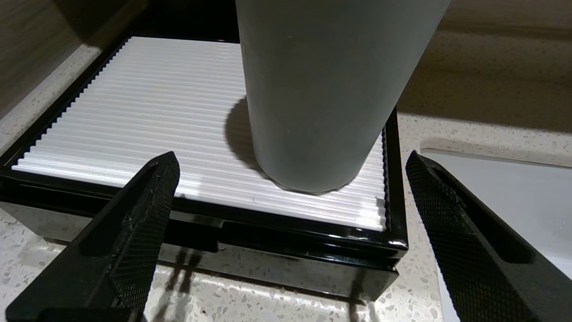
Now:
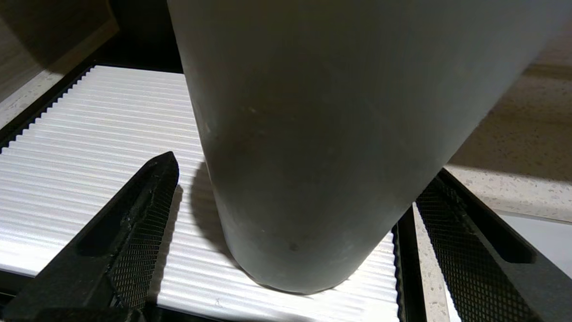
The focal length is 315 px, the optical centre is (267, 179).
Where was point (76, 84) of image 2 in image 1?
[118, 52]
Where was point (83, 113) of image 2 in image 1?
[129, 75]
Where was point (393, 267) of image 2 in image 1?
[382, 178]
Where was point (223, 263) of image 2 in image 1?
[255, 176]
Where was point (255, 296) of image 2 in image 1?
[280, 195]
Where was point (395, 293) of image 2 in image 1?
[383, 193]
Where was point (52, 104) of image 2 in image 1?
[102, 69]
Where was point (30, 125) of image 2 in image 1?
[88, 85]
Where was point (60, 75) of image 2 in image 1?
[97, 48]
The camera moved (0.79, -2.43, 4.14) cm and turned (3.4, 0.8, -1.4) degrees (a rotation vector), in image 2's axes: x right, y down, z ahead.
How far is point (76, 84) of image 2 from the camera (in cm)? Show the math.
Match in image 1: (118, 52)
Lens distortion: small
With the camera's turn undone = (118, 52) rotated by (-3.4, -0.8, 1.4) degrees = (119, 69)
Parallax in x = 119 - 76 = 43 px
Pixels from centre = 119 - 267 = -148 px
Depth = (focal length * move right - pixels from centre * move ahead) / parallax = (315 * 0.79 - (-148) * 4.14) / 43 = (248.85 - (-612.72)) / 43 = 861.57 / 43 = 20.0 cm
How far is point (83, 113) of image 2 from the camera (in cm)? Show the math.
Match in image 1: (129, 75)
Lens distortion: small
With the camera's turn undone = (129, 75) rotated by (-3.4, -0.8, 1.4) degrees = (129, 91)
Parallax in x = 129 - 83 = 46 px
Pixels from centre = 129 - 267 = -138 px
Depth = (focal length * move right - pixels from centre * move ahead) / parallax = (315 * 0.79 - (-138) * 4.14) / 46 = (248.85 - (-571.32)) / 46 = 820.17 / 46 = 17.8 cm
